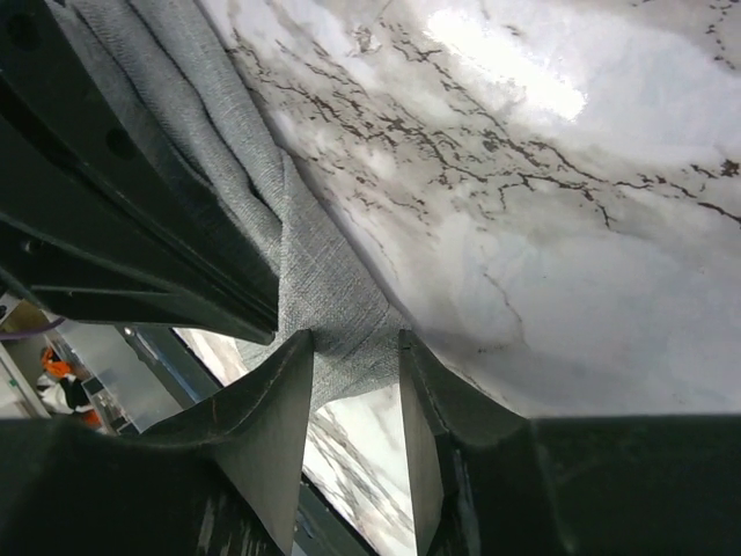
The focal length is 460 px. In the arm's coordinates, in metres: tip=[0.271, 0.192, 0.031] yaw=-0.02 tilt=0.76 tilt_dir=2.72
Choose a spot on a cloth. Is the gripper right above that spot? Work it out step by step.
Cloth: at (153, 55)
Where the gripper would land: (368, 330)
Error right in the picture: about -0.093 m
Error up in the picture: about 0.077 m
Picture right, in the arm's axes = (cos(yaw), sin(yaw)) = (cos(-0.02), sin(-0.02)) = (1.000, -0.020)
Picture up, in the arm's axes = (-sin(yaw), cos(yaw)) = (0.020, 1.000)
Move = error right * picture right + error up * picture up = -0.093 * (1.000, -0.020) + 0.077 * (0.020, 1.000) = (-0.091, 0.079) m
Target = tip + move = (0.271, 0.192) + (-0.091, 0.079) = (0.180, 0.271) m
Distance to move = sqrt((-0.091)^2 + 0.079^2) = 0.121 m
Lined up (within 0.02 m)? 0.121 >= 0.02, so no
